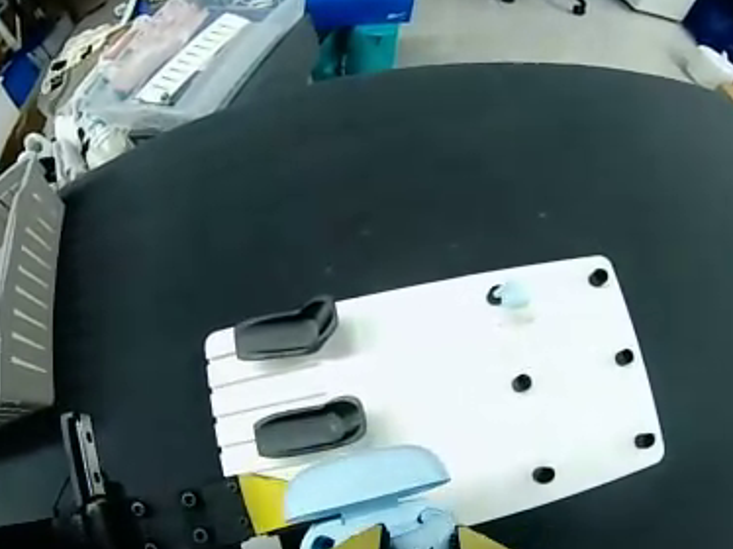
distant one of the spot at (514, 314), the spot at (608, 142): spot at (608, 142)
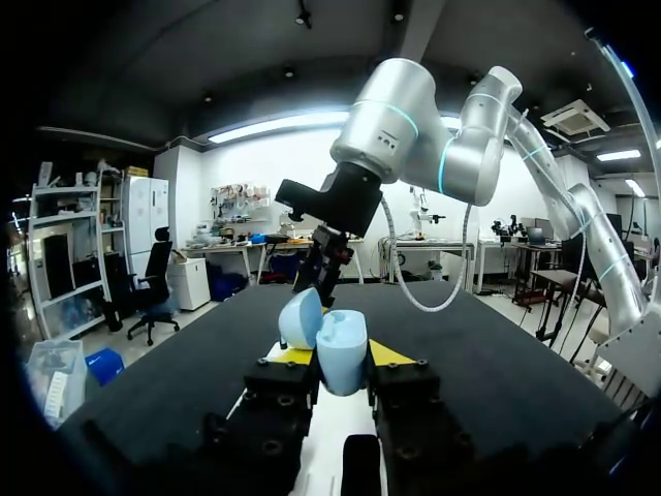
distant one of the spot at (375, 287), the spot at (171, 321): spot at (171, 321)
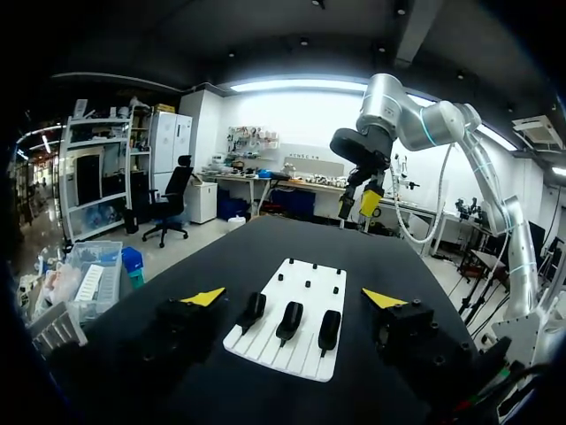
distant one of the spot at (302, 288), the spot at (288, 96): spot at (288, 96)
